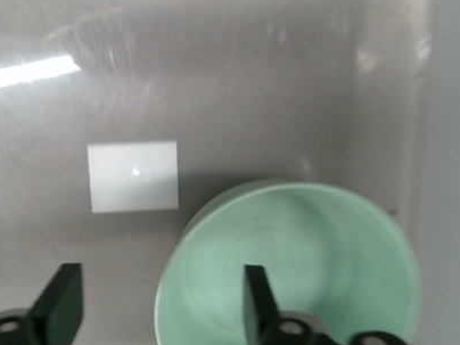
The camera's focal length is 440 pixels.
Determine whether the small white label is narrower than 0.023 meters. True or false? false
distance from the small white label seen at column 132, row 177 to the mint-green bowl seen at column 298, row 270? 0.107 meters
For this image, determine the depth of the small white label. 0.231 meters
